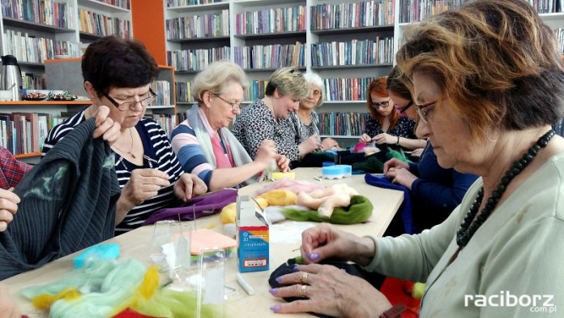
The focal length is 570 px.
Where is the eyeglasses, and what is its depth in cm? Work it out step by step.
Position in the image: (132, 102)
Opposite edges: (112, 103), (154, 99)
Apparent span = sqrt((154 - 112)^2 + (103 - 99)^2) = 42 px
Actual span: about 12.3 cm
Distance from the camera = focal length * actual span / apparent span = 570 * 12.3 / 42 = 166.9 cm
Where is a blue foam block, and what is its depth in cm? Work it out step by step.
Position in the image: (96, 254)
Opposite edges: (73, 261), (118, 247)
Apparent span = sqrt((118 - 73)^2 + (261 - 247)^2) = 47 px
Actual span: about 10.3 cm
Distance from the camera = focal length * actual span / apparent span = 570 * 10.3 / 47 = 124.9 cm
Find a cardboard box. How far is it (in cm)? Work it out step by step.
Position in the image: (251, 237)
Opposite edges: (245, 195), (257, 271)
Apparent span = sqrt((257 - 245)^2 + (271 - 195)^2) = 77 px
Actual span: about 15.8 cm
Distance from the camera = focal length * actual span / apparent span = 570 * 15.8 / 77 = 117.0 cm
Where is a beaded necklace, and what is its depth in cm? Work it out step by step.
Position in the image: (497, 193)
Opposite edges: (456, 242), (550, 130)
Apparent span = sqrt((550 - 456)^2 + (242 - 130)^2) = 146 px
Actual span: about 25.8 cm
Distance from the camera = focal length * actual span / apparent span = 570 * 25.8 / 146 = 100.7 cm
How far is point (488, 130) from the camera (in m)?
0.954
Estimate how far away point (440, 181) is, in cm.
183.6
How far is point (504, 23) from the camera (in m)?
0.935
